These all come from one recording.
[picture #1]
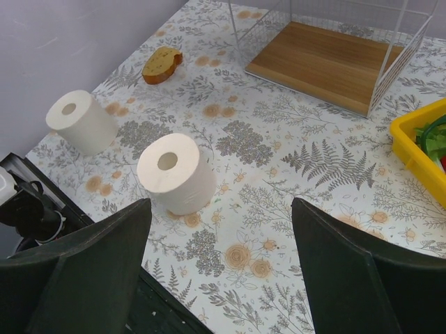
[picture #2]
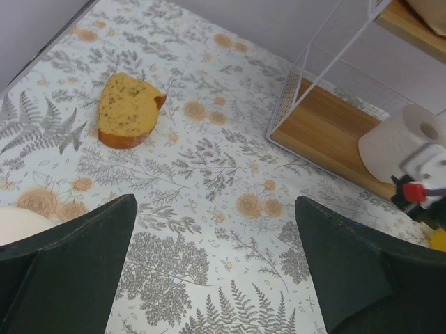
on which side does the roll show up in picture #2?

Right.

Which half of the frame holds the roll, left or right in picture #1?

Left.

